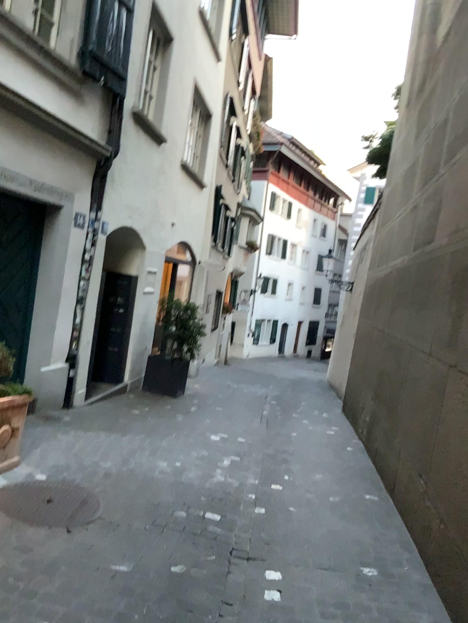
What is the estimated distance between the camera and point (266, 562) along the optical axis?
310 centimetres

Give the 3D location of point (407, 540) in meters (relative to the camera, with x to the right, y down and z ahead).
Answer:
(1.23, 1.67, 3.69)

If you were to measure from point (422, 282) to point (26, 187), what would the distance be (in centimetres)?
375

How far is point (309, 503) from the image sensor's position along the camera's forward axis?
4188 millimetres

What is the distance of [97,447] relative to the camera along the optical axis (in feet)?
15.5

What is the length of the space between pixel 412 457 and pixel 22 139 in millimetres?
4265

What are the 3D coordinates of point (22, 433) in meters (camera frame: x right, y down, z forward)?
(-1.92, 1.17, 4.75)

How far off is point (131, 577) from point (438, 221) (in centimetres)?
377

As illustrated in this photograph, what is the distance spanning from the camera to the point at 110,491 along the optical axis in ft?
12.4

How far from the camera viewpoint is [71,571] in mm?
2613

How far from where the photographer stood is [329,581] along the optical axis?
2957 mm

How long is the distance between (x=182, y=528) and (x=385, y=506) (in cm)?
186

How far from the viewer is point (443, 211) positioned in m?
4.57

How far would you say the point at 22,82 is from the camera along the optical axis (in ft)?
14.2

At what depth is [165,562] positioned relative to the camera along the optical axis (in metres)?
2.89

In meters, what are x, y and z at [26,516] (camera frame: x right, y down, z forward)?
(-1.24, 1.27, 3.14)
